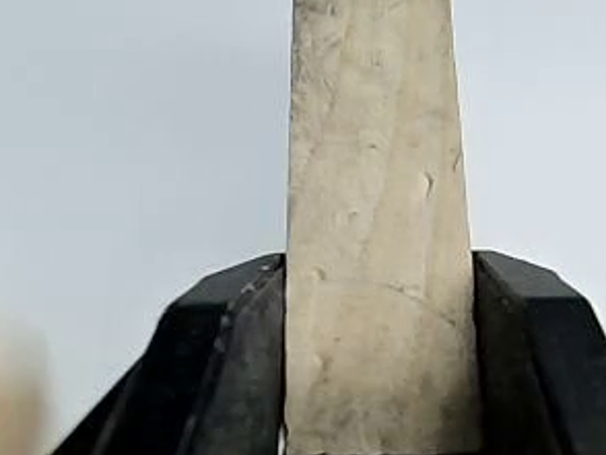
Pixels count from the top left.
### How far into the scene is the short wooden stick at (378,87), counting from the camera?
[a] 6.2 inches [b] 2.7 inches [c] 9.5 inches [d] 4.1 inches
[d]

### Looking at this photo, is the spot at pixel (227,427) farther from the camera than the spot at pixel (421,233)?
[a] Yes [b] No
[b]

### Camera distance of the spot at pixel (161,392)?
[a] 2.5 inches [b] 4.1 inches
[a]

### Depth to the spot at pixel (254,289), please.
[a] 6.5 inches [b] 3.1 inches
[b]

### Which is at less depth: the spot at pixel (602,340) or the spot at pixel (328,192)?
[a] the spot at pixel (328,192) [b] the spot at pixel (602,340)
[b]

### Guess how far the spot at pixel (481,431) is from the lens.
[a] 3.1 inches [b] 5.5 inches
[a]

### I need the actual distance from the spot at pixel (254,289) to the spot at pixel (227,427), not the on-screen one.
[a] 0.7 inches [b] 1.5 inches
[a]

